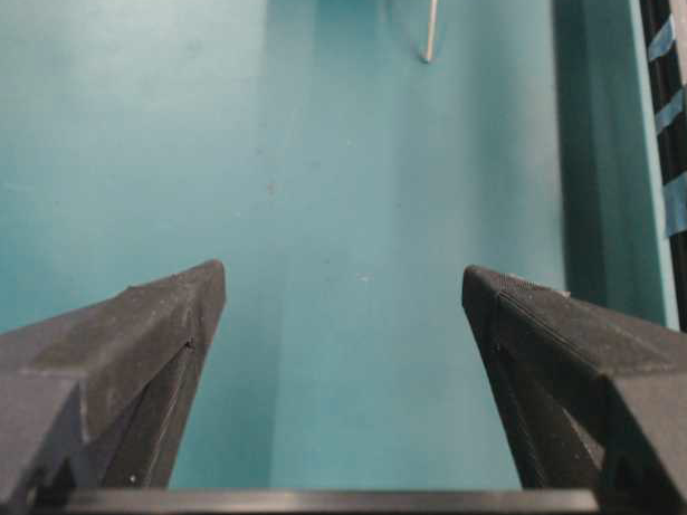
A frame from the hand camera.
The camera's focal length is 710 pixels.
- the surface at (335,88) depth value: 0.26 m
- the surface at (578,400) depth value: 0.10 m
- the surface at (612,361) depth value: 0.10 m
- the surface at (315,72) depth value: 0.26 m
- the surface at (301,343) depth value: 0.22 m
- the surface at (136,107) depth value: 0.25 m
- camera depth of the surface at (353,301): 0.23 m
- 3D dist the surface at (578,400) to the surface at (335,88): 0.18 m
